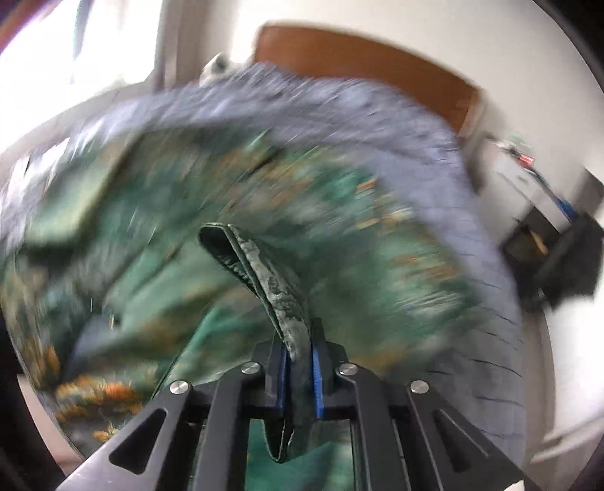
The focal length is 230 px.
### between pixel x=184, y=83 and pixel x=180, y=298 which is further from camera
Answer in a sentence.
That's pixel x=184, y=83.

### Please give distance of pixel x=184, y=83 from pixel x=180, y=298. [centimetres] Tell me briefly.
Straight line: 264 centimetres.

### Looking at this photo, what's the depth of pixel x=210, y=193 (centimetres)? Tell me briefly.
Somewhere near 33 centimetres.

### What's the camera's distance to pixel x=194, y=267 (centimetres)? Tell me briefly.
About 22 centimetres from the camera.

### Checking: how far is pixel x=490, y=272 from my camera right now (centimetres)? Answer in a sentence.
Pixel x=490, y=272 sits about 34 centimetres away.

